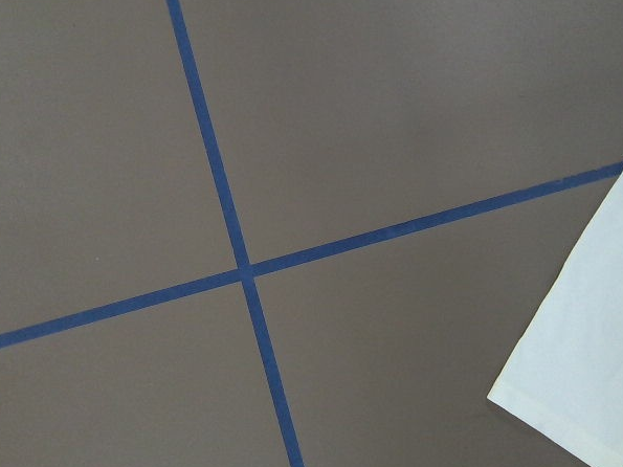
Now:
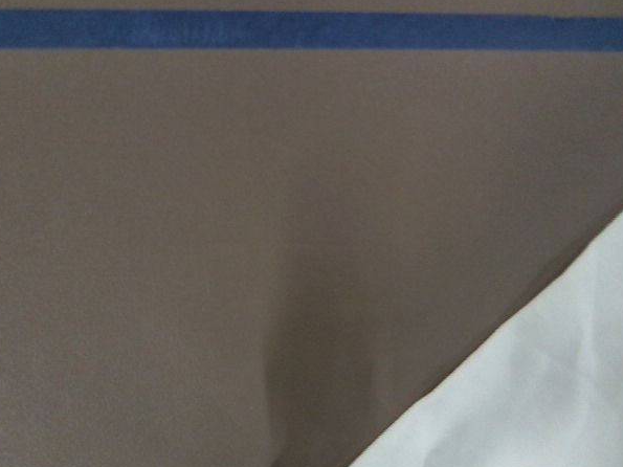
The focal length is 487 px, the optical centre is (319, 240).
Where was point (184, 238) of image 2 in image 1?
[418, 298]
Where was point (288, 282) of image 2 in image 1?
[458, 305]
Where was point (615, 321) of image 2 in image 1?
[586, 291]
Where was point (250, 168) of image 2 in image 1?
[434, 268]
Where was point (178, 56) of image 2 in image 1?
[401, 237]
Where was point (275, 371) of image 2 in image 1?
[462, 340]
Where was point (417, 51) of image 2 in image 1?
[479, 214]
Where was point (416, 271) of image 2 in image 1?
[502, 290]
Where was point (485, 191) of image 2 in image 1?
[518, 255]
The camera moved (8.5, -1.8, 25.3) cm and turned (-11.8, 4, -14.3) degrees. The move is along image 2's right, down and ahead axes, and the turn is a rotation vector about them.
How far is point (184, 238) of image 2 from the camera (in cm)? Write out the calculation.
Same point in image 1: (418, 298)
Lens distortion: small
With the camera's turn undone = (418, 298) rotated by (11.8, -4, 14.3) degrees = (378, 216)
Shift in x = 378 - 184 = 194 px
Pixels from centre = 378 - 319 = 59 px
Depth = (focal length · move right - pixels from centre · move ahead) / shift = (487 · 8.5 - 59 · 25.3) / 194 = (4139.5 - 1492.7) / 194 = 2646.8 / 194 = 13.6 cm
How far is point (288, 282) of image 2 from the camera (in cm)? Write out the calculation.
Same point in image 1: (458, 305)
Lens distortion: small
With the camera's turn undone = (458, 305) rotated by (11.8, -4, 14.3) degrees = (413, 232)
Shift in x = 413 - 288 = 125 px
Pixels from centre = 413 - 319 = 94 px
Depth = (focal length · move right - pixels from centre · move ahead) / shift = (487 · 8.5 - 94 · 25.3) / 125 = (4139.5 - 2378.2) / 125 = 1761.3 / 125 = 14.1 cm
